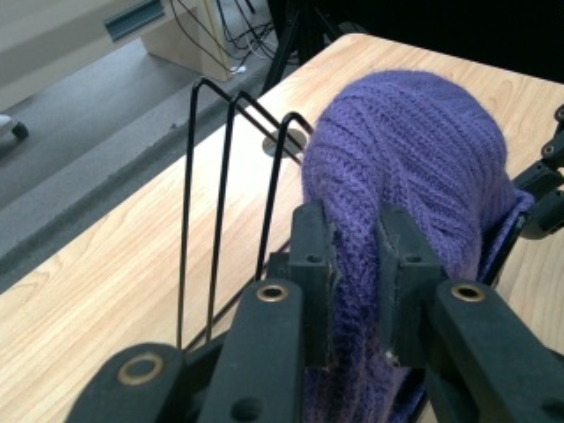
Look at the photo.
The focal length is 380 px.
Can you tell how far the surface at x=356, y=355 is from the camera? A rough figure will do. Spell it out.
Nine centimetres.
Camera distance of the surface at x=53, y=20? A rough figure will do. Spell it out.
One hundred nine centimetres.
I wonder if the surface at x=279, y=291 is further away from the camera than the surface at x=406, y=178. Write 1 for yes and 0 for no.
0
What's the camera depth reading for the surface at x=376, y=222? A rough figure will do. Spell it out.
Nine centimetres.
how far away is the surface at x=53, y=20 from the surface at x=11, y=67
A rough figure will do. Spell it out.
Seventeen centimetres.
Report the depth value at the surface at x=374, y=289. A rough figure will do. Spell it out.
Nine centimetres.
Checking: how far is the surface at x=279, y=291 from the surface at x=356, y=355? A rough figure will do. Spell it out.
Three centimetres.
Less than 200 centimetres from the camera: is that where the surface at x=11, y=67 is? Write 1 for yes and 0 for no.
1
